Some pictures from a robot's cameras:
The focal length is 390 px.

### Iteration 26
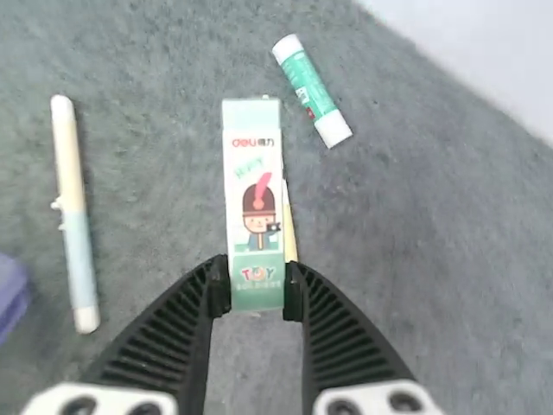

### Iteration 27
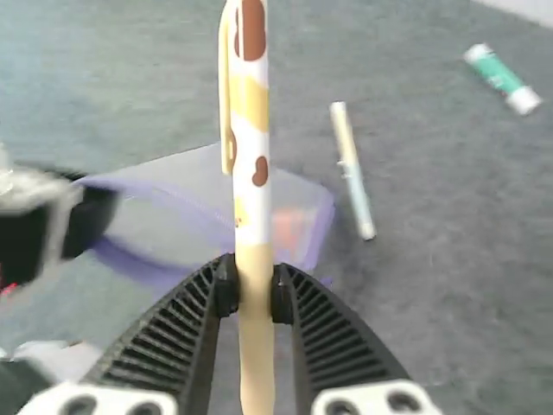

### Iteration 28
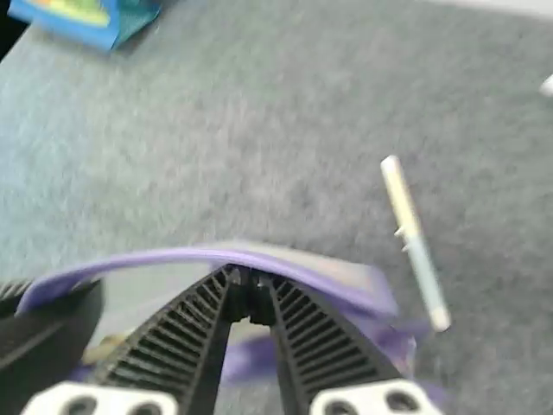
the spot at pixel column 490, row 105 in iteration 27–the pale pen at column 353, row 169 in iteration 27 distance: 0.15 m
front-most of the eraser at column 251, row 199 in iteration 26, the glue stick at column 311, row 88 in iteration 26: the eraser
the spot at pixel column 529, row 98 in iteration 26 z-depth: 0.31 m
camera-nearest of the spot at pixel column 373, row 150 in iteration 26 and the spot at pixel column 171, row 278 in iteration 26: the spot at pixel column 171, row 278 in iteration 26
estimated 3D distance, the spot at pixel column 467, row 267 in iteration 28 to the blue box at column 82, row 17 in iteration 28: 0.50 m
